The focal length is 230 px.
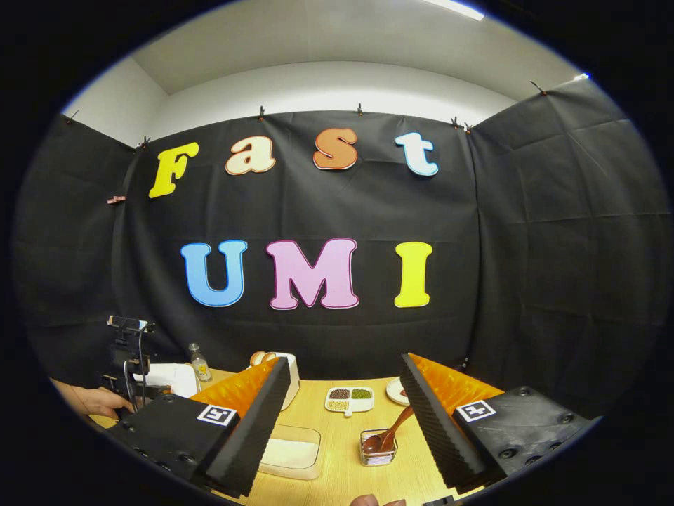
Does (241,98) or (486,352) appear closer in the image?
(486,352)

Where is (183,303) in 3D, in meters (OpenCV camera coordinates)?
(-0.709, 0.256, 0.842)

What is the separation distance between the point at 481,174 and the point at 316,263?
978 mm

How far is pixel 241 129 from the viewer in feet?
3.002

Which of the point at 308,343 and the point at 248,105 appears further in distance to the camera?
the point at 248,105

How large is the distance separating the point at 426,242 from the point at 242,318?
0.871 meters

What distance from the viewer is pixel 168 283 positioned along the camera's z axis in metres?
0.821

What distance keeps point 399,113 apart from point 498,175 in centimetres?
69.7

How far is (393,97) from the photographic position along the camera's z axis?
109.8cm

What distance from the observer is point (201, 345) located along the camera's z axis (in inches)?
33.04

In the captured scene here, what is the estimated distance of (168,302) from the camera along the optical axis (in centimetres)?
80.5

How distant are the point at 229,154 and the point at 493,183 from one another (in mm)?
1290

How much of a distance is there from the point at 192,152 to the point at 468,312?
5.339 ft

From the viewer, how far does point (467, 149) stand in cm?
98.9

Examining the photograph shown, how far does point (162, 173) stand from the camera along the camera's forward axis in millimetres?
805

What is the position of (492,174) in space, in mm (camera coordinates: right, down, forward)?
(767, -448, 861)

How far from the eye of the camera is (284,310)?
34.38 inches

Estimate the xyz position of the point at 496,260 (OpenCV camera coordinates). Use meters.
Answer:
(0.724, 0.033, 0.840)

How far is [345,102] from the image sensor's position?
1.062m

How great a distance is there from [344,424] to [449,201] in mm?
1093
